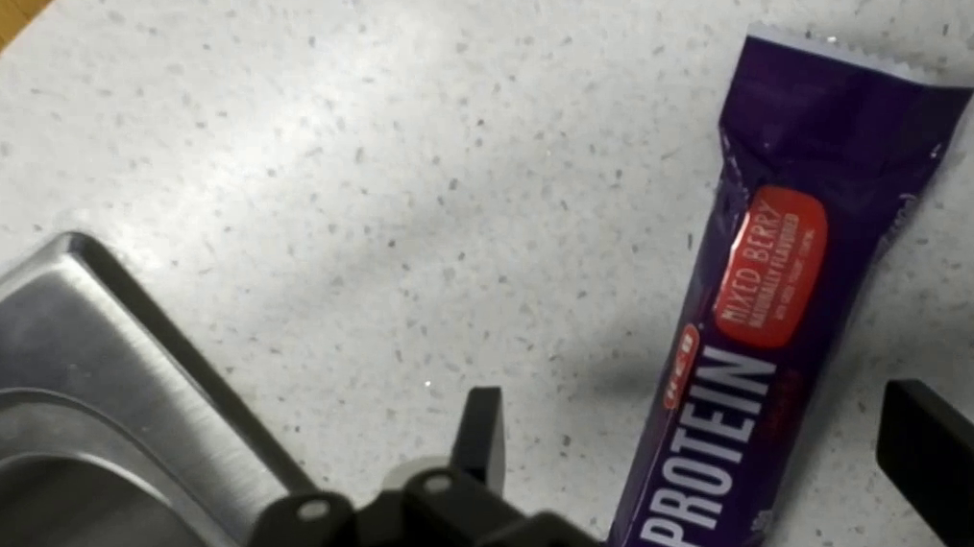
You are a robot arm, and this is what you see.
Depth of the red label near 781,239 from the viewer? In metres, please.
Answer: About 0.153m.
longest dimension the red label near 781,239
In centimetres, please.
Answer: About 3.5cm.
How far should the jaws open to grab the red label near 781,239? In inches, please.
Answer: About 0.8in.
